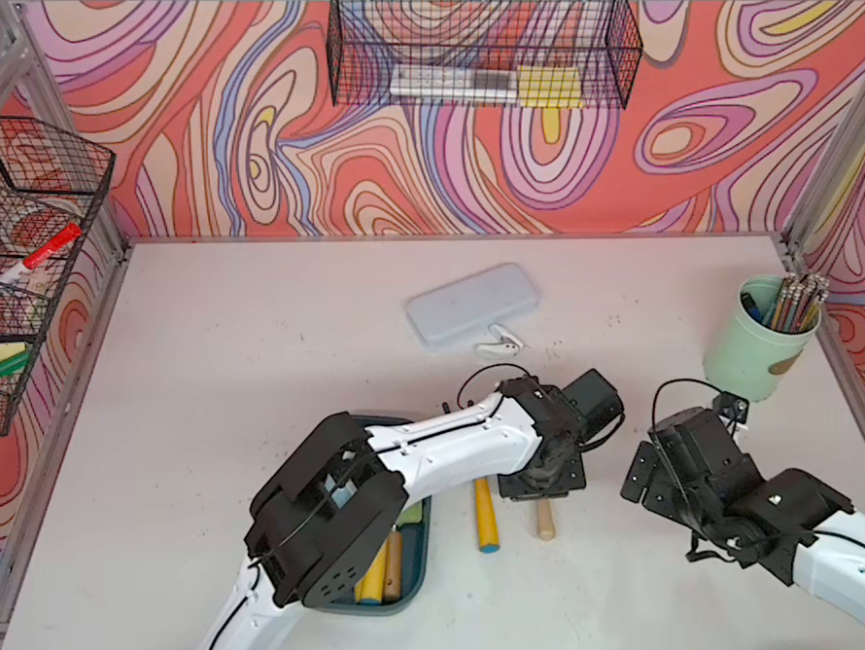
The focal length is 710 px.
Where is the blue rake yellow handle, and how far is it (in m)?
(489, 541), 0.877 m
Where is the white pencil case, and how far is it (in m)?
(463, 306), 1.124 m
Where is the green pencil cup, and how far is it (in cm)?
(750, 358), 94.7 cm
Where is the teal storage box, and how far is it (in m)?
(413, 551), 0.880 m
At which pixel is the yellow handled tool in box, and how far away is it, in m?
(372, 587), 0.817 m
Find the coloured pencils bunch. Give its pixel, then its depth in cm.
(796, 306), 92.5 cm
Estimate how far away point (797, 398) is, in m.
1.027
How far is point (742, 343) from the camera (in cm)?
93.7
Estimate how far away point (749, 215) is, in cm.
125.5
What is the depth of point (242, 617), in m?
0.582
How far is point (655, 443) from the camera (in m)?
0.670
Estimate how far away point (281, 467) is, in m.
0.567
